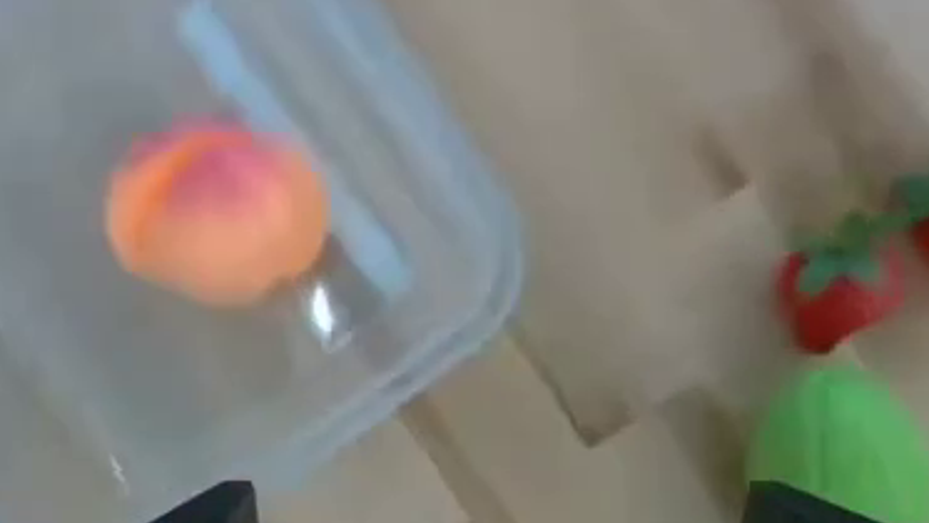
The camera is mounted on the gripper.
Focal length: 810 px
Query: What's the along-axis gap between the gripper tips and the peach-coloured fruit, in meters? A rough figure will do. Format: JSON
Result: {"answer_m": 0.13}
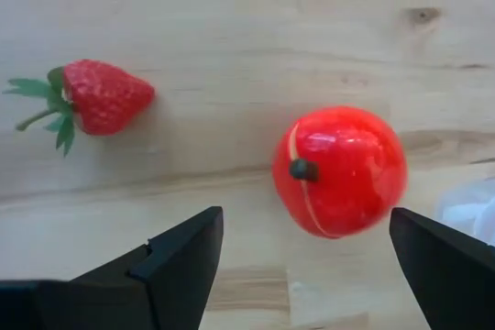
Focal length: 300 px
Query: What's the along-axis gap between the gripper tips and the thin stem seen at (20,127), in meters? A rough figure will do. Format: JSON
Result: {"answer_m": 0.04}
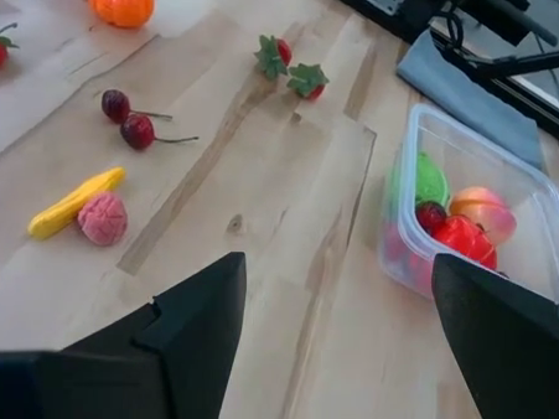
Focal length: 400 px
Query: What's the along-axis gap between the gripper tips and the red fruit seen at (115,102), in meters? A rough figure will do. Format: JSON
Result: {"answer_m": 0.19}
